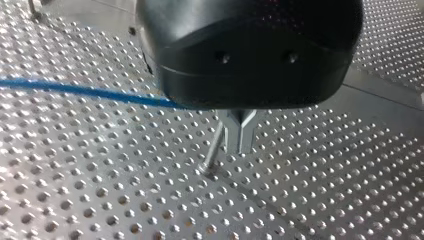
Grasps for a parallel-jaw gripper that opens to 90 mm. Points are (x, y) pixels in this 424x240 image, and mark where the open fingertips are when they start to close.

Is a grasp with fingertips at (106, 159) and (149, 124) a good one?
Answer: No

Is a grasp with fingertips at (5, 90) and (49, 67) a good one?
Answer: No

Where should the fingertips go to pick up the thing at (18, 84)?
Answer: [[55, 115], [103, 100]]

